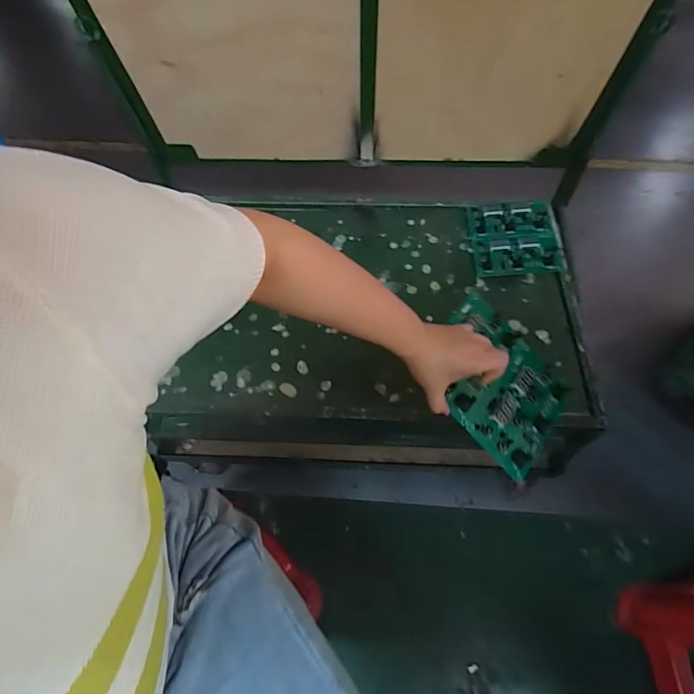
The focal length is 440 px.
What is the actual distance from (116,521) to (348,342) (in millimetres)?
659

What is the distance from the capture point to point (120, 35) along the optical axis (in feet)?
2.245

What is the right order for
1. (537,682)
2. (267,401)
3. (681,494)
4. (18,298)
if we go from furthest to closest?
(681,494) → (537,682) → (267,401) → (18,298)

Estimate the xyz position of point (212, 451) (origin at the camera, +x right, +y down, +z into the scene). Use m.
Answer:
(-0.286, 0.223, 0.949)

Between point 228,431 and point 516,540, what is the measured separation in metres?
0.670

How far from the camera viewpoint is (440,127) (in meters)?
0.837

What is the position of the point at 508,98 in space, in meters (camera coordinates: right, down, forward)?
(0.280, -0.432, 0.771)

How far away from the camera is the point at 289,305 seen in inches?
16.47

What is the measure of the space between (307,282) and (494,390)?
0.329 meters

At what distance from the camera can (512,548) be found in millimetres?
976

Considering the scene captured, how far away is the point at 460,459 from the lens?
938mm

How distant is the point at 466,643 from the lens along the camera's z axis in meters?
0.905

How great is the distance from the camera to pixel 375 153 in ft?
2.946

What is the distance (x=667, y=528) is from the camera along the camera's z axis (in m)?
0.960

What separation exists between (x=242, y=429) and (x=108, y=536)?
689 mm

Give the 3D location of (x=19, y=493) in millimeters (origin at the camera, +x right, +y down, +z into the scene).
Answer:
(-114, 51, 155)

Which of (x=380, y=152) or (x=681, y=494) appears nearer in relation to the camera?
(x=380, y=152)

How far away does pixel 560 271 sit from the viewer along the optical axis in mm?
910

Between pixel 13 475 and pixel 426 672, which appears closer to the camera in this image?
pixel 13 475

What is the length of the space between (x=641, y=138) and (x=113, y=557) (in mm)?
2272

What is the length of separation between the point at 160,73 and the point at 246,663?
2.752 ft

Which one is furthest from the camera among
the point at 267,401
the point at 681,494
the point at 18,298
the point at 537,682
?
the point at 681,494

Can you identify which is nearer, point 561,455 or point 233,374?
point 233,374
